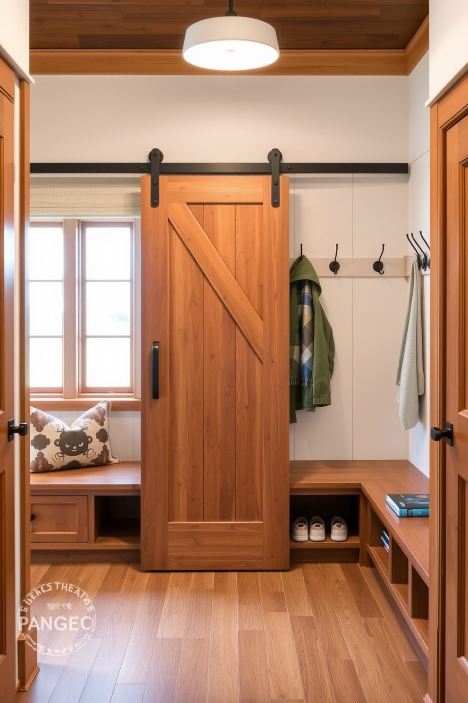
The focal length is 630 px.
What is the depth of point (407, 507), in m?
2.869
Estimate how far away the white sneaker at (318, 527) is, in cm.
346.9
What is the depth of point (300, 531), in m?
3.480
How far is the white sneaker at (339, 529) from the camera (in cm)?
346.1
